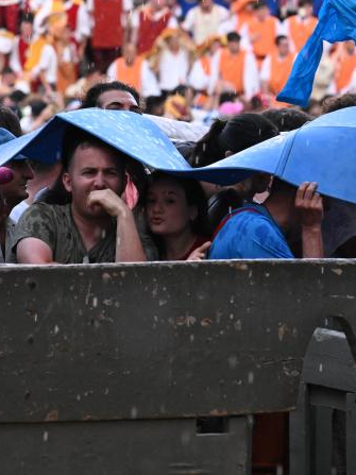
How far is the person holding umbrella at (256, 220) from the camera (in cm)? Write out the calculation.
Opposite edges: (206, 250), (323, 250)
Physical size ≈ 38.9 cm
Size in pixels = 323 − 206 = 117 px
Focal length ≈ 3740 px
Distance from the camera = focal length × physical size ÷ size in pixels = 3740 × 38.9 ÷ 117 = 1243.5 cm
